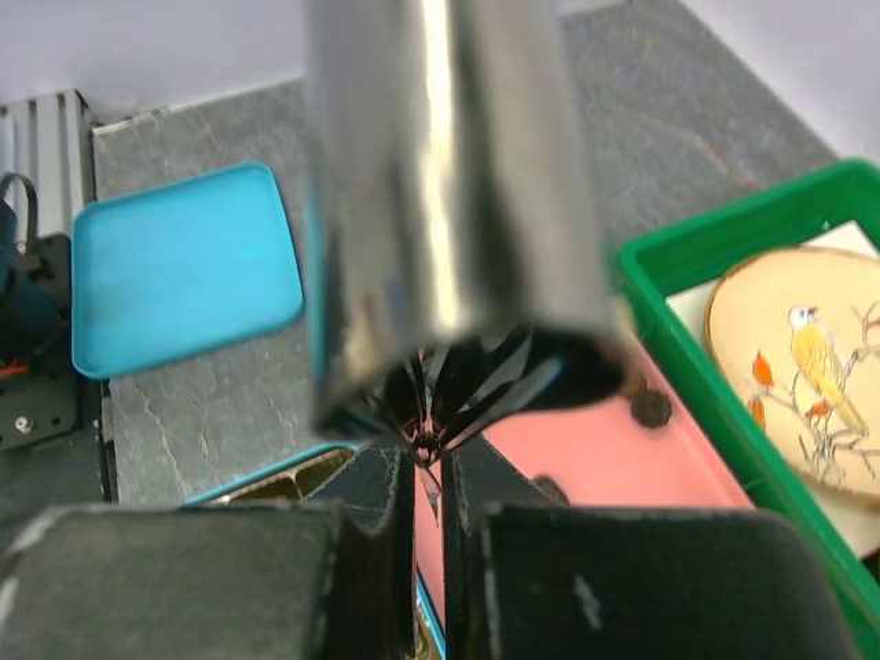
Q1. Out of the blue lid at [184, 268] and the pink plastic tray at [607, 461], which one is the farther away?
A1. blue lid

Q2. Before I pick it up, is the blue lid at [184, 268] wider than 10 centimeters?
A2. yes

